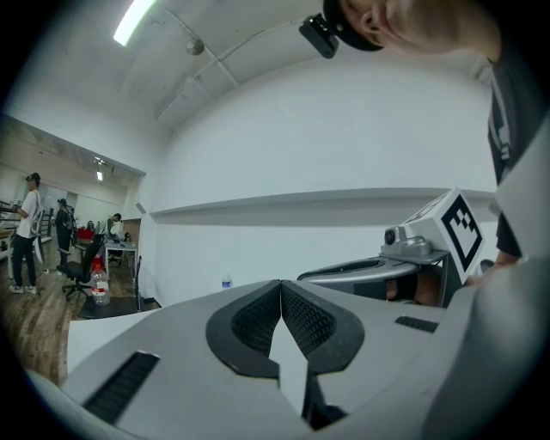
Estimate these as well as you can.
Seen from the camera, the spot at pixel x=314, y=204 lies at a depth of 0.690 metres.
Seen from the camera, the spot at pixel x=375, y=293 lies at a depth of 0.077 metres.
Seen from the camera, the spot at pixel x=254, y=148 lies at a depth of 0.759 metres.
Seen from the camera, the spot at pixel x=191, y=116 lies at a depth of 1.503 metres.
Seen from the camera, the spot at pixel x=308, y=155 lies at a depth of 0.598 metres.
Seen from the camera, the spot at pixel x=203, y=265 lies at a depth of 0.984 metres.
